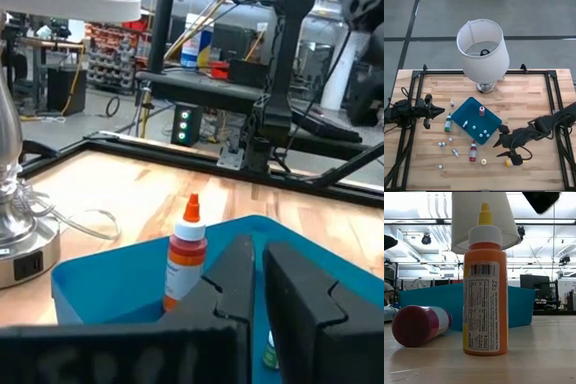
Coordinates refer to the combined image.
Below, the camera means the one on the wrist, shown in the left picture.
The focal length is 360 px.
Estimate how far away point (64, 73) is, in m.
3.883
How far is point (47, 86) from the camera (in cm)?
389.7
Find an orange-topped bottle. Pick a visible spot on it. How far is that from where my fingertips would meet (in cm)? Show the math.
Where the fingertips would meet: pixel (263, 251), depth ≈ 11.0 cm
Orange-topped bottle: pixel (186, 255), depth ≈ 32.7 cm
Forward = object depth − fingertip depth = 32.7 − 11.0 = 21.7 cm
Right of the fingertips ≈ -5.0 cm
Down from the fingertips ≈ 4.2 cm
Distance = √(forward² + right² + down²) = √(21.7² + (-5.0)² + 4.2²) = 22.7 cm
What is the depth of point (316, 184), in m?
0.934
